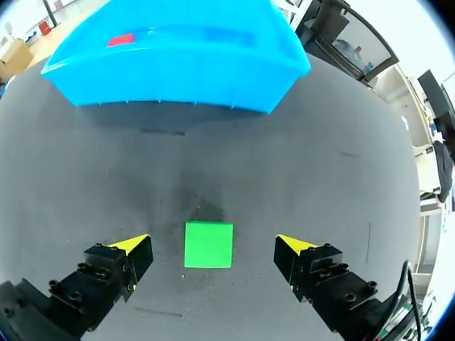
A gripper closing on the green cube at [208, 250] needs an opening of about 29 millimeters.
